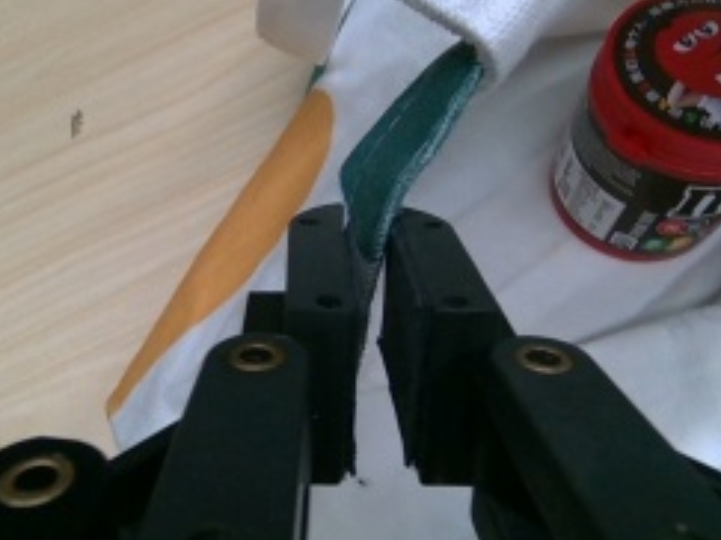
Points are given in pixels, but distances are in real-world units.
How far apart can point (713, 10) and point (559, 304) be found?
109 millimetres

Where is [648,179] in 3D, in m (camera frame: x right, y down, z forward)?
(0.090, -0.029, 0.208)

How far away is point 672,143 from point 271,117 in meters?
0.168

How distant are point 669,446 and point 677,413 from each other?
0.161m

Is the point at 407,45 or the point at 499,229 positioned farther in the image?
the point at 499,229

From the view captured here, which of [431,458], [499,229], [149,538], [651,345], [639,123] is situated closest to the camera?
[149,538]

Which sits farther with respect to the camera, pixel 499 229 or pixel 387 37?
pixel 499 229

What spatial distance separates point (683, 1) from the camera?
0.689 feet

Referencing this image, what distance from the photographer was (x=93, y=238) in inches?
10.60

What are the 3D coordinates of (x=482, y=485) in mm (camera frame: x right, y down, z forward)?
(15, 27, 81)

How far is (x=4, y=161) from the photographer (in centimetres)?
28.9

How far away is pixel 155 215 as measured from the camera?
0.273 m

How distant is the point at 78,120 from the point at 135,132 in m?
0.030

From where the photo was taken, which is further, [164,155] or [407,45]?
[164,155]

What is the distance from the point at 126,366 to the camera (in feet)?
0.803

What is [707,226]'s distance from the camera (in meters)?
0.231

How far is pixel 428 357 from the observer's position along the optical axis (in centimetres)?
8.3

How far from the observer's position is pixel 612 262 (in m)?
0.253

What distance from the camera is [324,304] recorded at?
8.7 cm

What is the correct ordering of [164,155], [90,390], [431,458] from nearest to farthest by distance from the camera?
[431,458], [90,390], [164,155]

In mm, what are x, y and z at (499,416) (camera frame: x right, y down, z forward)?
(16, 16, 74)

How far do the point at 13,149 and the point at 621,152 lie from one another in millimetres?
259

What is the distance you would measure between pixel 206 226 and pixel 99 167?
0.062 metres
